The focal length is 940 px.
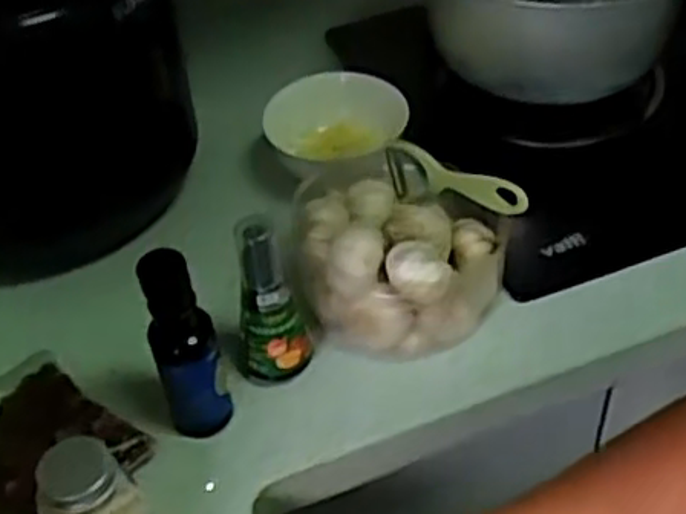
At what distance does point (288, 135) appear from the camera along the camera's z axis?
85.9cm

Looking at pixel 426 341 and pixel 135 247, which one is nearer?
pixel 426 341

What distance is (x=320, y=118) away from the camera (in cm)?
86.0

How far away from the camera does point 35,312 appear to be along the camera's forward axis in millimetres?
759

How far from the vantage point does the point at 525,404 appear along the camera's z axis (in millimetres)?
697

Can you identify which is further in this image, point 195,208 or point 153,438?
point 195,208

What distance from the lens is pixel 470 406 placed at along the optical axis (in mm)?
681

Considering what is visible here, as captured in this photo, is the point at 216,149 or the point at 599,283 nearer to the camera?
the point at 599,283

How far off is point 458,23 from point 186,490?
42.5cm

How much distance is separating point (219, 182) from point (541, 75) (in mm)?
299

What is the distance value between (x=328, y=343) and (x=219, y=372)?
0.340 ft

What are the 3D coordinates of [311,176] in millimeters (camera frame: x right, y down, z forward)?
(-26, -66, 767)

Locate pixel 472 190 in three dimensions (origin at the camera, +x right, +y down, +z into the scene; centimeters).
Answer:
(9.9, -5.1, 71.6)

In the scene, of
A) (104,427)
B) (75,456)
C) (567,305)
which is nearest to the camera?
(75,456)

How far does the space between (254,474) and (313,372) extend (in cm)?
9.2

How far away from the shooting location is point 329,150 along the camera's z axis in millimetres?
856

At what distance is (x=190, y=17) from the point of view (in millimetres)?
1054

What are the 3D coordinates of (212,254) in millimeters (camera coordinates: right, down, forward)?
(-112, -2, 804)

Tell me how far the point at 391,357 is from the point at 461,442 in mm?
85

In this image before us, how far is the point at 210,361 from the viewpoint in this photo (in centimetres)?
63.0

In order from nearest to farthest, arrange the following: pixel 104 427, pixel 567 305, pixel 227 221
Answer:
pixel 104 427 < pixel 567 305 < pixel 227 221

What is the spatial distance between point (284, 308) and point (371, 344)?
0.081m

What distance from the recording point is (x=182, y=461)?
0.655 metres
